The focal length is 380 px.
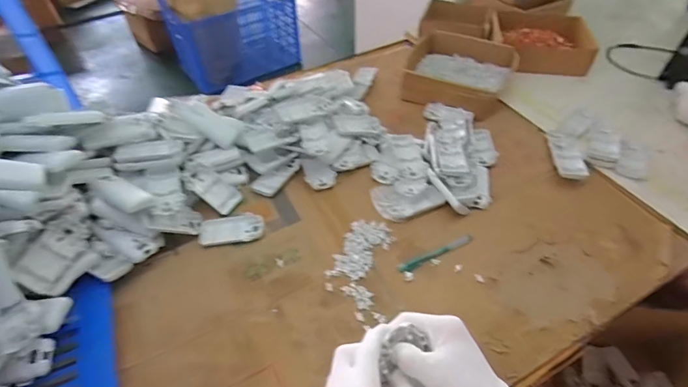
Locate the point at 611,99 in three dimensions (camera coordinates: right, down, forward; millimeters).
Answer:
(540, -190, 775)

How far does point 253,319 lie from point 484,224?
371 mm

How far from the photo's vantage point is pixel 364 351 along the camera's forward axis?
12.93 inches

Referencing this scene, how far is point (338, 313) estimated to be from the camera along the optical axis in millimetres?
512

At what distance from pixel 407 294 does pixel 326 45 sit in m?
2.110

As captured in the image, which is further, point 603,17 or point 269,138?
point 603,17

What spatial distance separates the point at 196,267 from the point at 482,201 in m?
0.454

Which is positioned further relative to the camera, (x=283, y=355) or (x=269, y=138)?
(x=269, y=138)

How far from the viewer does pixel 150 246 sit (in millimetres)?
552

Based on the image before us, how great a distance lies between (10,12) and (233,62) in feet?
4.801

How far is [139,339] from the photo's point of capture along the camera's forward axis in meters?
0.491

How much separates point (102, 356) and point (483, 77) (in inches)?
32.99

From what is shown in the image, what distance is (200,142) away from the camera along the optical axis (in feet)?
2.114

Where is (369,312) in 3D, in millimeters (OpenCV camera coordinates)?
(34, 159, 513)

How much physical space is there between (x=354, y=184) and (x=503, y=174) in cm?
25.5

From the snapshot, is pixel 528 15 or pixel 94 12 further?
pixel 94 12

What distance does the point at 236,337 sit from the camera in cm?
49.4

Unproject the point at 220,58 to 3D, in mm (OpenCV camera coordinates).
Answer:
(-606, -660, 1882)

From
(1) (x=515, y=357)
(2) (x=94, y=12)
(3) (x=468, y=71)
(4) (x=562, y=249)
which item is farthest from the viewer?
(2) (x=94, y=12)

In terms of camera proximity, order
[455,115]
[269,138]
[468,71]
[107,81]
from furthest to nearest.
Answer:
[107,81], [468,71], [455,115], [269,138]

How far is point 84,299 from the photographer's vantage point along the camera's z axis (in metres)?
0.503

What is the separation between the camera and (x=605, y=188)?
0.642m

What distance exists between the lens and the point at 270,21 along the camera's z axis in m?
2.021
